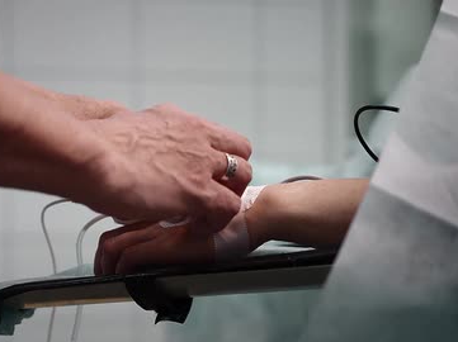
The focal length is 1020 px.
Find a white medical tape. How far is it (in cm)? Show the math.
Position in the image: (236, 229)
Opposite edges: (223, 260), (255, 186)
Size in pixels = sqrt((255 - 223)**2 + (260 - 186)**2) = 81 px
Actual size ~ 6.8 cm
Depth = focal length * actual size / size in pixels = 1020 * 6.8 / 81 = 85.6 cm
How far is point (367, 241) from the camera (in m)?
0.62
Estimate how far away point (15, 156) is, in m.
0.68
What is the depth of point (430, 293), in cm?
62.7
